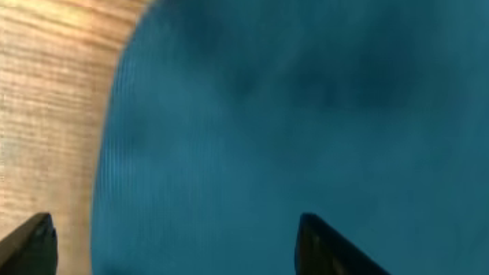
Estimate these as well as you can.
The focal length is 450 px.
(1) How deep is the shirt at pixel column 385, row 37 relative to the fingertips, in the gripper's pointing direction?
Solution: 0.054m
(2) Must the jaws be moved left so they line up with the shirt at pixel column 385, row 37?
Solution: no
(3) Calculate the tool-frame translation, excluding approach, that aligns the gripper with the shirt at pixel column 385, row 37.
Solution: right: 0.062m; up: 0.025m
